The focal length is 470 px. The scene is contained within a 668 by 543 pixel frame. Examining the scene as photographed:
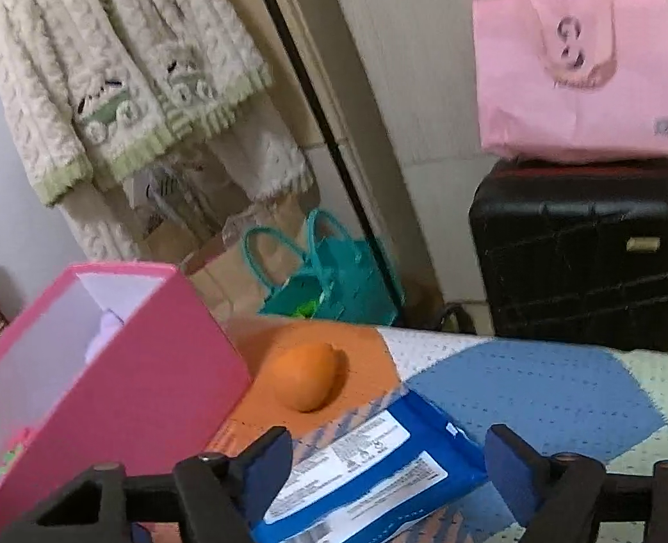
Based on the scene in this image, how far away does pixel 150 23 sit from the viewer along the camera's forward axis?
870mm

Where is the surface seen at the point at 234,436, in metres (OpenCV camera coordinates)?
(-0.072, 0.113, 0.316)

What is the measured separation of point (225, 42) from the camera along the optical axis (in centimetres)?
94.1

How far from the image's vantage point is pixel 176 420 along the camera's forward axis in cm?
29.4

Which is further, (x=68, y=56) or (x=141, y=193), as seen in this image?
(x=141, y=193)

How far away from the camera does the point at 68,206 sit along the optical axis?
0.88 metres

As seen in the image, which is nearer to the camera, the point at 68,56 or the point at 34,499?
the point at 34,499

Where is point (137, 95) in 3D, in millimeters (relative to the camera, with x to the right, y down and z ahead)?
(-398, -360, 855)

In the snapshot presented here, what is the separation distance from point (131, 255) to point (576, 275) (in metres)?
0.87

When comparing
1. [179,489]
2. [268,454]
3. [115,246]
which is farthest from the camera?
[115,246]

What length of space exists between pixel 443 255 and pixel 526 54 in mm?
549

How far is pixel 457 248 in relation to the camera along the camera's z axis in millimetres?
1060

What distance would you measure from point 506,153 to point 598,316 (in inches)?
12.05

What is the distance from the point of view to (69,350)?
420 millimetres

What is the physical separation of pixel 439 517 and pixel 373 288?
864 millimetres

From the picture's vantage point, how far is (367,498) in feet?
0.70

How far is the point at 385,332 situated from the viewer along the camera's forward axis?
0.34 metres

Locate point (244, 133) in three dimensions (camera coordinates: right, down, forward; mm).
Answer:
(-227, -346, 1146)

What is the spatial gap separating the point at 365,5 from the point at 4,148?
3.797ft

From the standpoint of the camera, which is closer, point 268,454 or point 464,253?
point 268,454

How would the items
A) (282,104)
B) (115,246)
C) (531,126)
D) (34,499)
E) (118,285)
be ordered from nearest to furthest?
(34,499) → (118,285) → (531,126) → (115,246) → (282,104)

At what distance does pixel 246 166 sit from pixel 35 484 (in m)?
1.06

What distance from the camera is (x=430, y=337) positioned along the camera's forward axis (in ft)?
1.05
